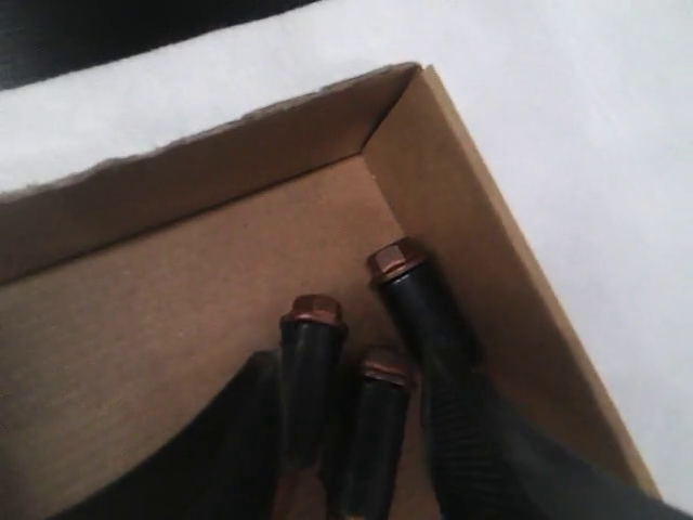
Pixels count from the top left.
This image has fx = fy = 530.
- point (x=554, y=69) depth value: 21.5 cm.
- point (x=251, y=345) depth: 16.4 cm.
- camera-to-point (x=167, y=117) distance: 17.2 cm.
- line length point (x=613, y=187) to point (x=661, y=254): 3.1 cm.
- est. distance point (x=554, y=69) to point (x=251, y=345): 15.8 cm.
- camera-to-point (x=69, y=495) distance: 14.4 cm.
